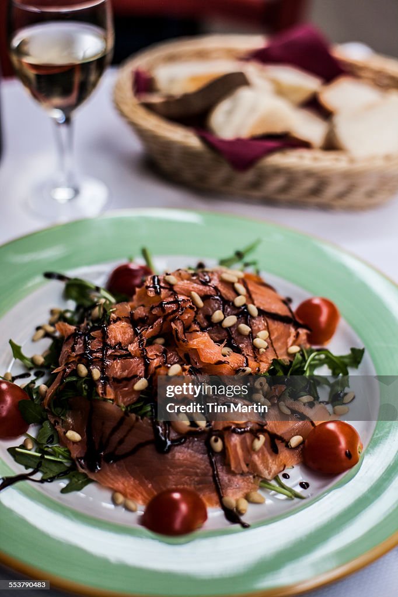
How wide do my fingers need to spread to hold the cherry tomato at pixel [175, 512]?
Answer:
27 mm
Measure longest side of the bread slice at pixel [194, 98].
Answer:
92 mm
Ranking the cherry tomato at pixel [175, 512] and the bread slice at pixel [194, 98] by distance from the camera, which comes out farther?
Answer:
The bread slice
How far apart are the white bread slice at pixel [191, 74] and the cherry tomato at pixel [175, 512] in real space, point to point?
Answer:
497 mm
